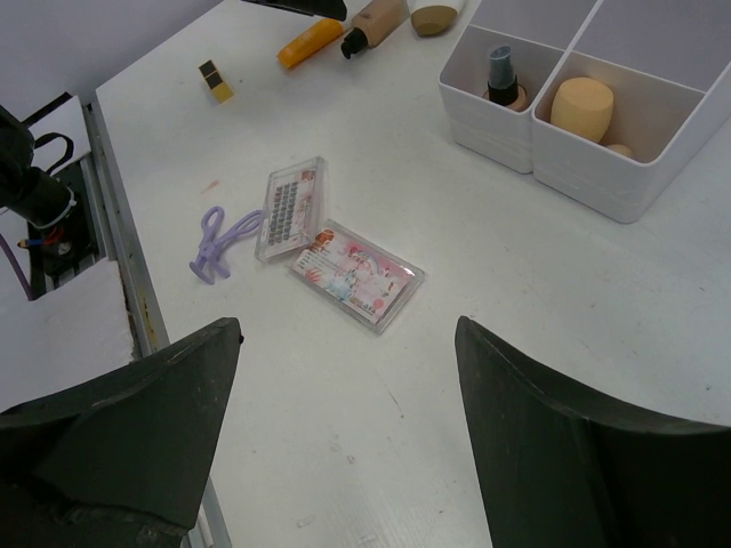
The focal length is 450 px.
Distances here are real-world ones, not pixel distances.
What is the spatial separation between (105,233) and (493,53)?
488 mm

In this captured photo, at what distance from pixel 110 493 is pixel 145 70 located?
0.822 meters

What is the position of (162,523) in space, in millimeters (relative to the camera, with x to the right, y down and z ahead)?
(-44, 52, 95)

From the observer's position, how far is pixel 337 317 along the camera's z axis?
0.383 m

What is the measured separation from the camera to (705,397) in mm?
271

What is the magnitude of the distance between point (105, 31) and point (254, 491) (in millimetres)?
784

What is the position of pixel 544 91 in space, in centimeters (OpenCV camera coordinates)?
(12.9, -13.7, 32.2)

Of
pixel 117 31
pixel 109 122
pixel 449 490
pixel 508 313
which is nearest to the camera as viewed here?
pixel 449 490

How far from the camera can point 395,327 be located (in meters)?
0.361

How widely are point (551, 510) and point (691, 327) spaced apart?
284 millimetres

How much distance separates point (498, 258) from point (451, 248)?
0.040 m

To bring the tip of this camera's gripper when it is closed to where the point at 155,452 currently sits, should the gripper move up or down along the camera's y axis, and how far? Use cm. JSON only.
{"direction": "down", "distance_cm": 1.9}

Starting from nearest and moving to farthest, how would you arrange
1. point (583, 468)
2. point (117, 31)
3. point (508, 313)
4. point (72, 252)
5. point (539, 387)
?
point (583, 468) < point (539, 387) < point (508, 313) < point (72, 252) < point (117, 31)

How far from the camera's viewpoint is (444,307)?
1.166 feet

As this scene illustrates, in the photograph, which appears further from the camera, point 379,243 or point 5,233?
point 5,233

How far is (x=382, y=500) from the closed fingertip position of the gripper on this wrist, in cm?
20.3

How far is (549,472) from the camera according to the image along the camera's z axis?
75 mm

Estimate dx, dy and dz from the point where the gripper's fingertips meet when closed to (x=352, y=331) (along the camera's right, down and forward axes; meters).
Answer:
(-0.005, 0.025, 0.223)

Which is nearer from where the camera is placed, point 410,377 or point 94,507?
point 94,507

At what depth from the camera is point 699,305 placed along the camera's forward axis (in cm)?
29.6

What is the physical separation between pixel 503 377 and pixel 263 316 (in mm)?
334

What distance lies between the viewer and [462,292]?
35.7cm

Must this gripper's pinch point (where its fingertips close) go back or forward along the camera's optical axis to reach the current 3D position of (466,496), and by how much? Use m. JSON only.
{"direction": "forward", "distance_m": 0.138}

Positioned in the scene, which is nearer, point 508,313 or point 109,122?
point 508,313

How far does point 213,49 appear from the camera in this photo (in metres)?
0.685

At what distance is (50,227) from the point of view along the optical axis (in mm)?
571

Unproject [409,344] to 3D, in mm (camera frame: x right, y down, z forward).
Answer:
(34, 50, 351)
